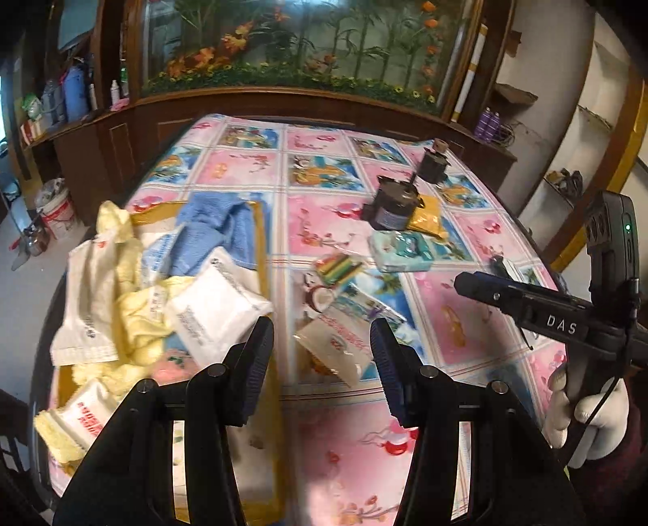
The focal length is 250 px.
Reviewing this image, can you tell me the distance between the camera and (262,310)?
0.584ft

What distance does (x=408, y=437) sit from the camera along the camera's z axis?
0.17m

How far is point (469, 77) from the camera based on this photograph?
1049 mm

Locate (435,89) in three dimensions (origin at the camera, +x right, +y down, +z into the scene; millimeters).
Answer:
(679, -1045, 1100)

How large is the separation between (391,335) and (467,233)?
368 millimetres

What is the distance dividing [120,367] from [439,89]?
5.622 ft

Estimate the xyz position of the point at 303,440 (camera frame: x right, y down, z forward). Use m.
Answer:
(-0.014, 0.136, 0.158)

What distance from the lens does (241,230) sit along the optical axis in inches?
9.91

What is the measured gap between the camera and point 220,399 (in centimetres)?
6.6

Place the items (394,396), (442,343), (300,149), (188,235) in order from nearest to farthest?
(394,396) → (188,235) → (442,343) → (300,149)

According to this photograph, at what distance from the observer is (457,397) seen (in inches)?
2.42

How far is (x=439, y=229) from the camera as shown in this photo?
0.34m

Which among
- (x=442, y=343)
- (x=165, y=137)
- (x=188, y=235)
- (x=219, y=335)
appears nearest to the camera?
(x=219, y=335)

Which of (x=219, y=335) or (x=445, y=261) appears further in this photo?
(x=445, y=261)

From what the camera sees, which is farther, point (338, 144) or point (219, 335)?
point (338, 144)

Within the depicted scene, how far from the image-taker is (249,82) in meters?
0.98

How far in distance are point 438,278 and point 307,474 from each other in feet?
0.87

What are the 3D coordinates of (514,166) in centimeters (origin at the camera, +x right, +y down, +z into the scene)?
(135.0, -68.7, 125.8)

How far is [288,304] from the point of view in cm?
24.0

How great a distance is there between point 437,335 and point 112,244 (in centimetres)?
33.6

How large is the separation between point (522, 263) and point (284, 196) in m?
0.43

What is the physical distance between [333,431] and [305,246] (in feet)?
0.66

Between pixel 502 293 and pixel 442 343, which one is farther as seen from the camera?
pixel 442 343
